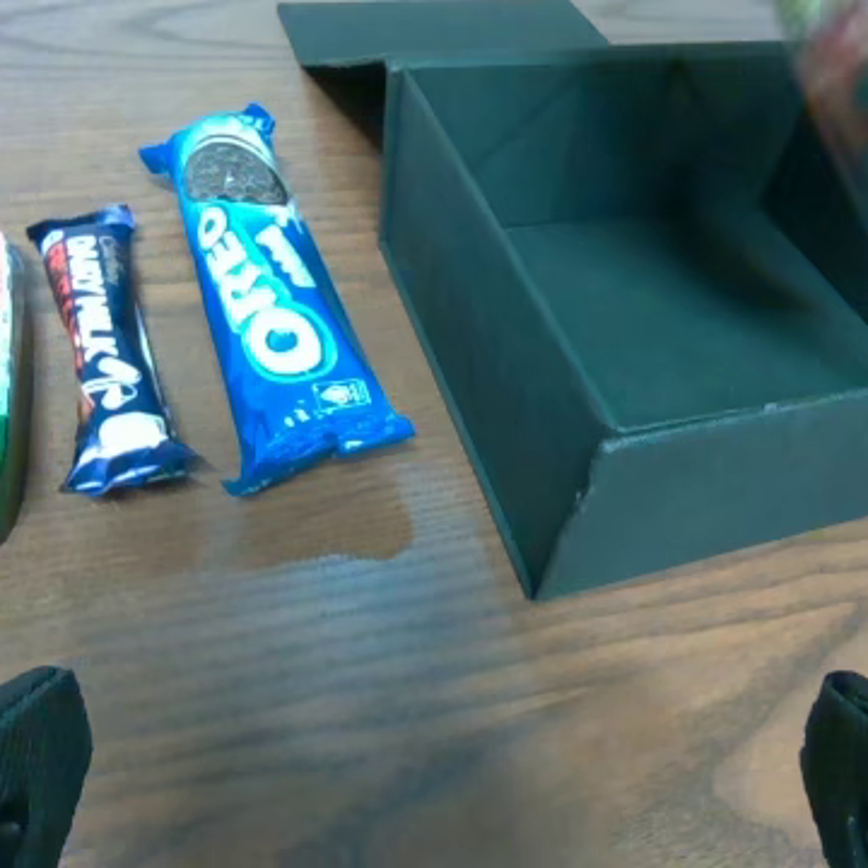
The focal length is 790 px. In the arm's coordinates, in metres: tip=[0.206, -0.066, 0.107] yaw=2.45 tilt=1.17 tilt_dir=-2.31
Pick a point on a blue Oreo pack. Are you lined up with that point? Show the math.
Blue Oreo pack: at (314, 411)
Spot straight below the gripper: below the picture
Gap right in the picture ≈ -0.028 m
Gap up in the picture ≈ 0.123 m
Picture right, in the arm's axes = (cos(yaw), sin(yaw)) = (cos(2.45), sin(2.45)) = (-0.770, 0.638)
Picture up, in the arm's axes = (-sin(yaw), cos(yaw)) = (-0.638, -0.770)
Move = gap right × picture right + gap up × picture up = -0.028 × (-0.770, 0.638) + 0.123 × (-0.638, -0.770) = (-0.057, -0.113) m
Goal = tip + move = (0.206, -0.066) + (-0.057, -0.113) = (0.149, -0.179) m
Distance to move = √((-0.057)² + (-0.113)²) = 0.127 m
Lined up (within 0.02 m)? 0.127 ≥ 0.02, so no
